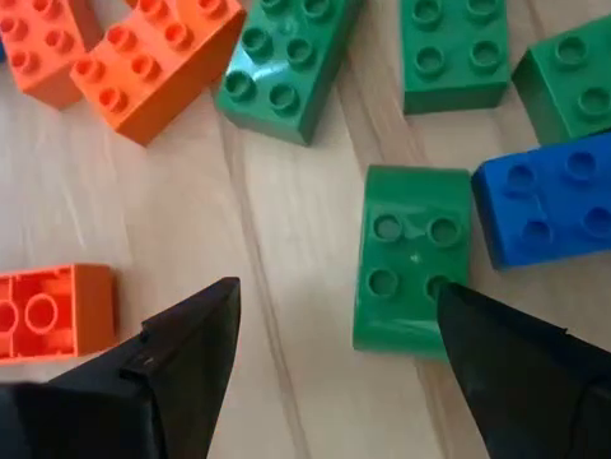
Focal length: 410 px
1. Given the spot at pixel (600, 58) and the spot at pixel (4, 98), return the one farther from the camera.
The spot at pixel (4, 98).
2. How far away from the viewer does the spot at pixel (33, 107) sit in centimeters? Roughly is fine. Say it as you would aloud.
Eighteen centimetres.
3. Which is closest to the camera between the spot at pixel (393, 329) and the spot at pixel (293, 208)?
The spot at pixel (393, 329).
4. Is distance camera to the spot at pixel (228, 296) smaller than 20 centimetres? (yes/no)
Yes.
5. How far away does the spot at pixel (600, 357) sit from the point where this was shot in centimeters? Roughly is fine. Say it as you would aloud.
Seven centimetres.
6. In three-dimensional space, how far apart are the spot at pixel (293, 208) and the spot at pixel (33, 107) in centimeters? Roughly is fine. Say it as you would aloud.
Thirteen centimetres.
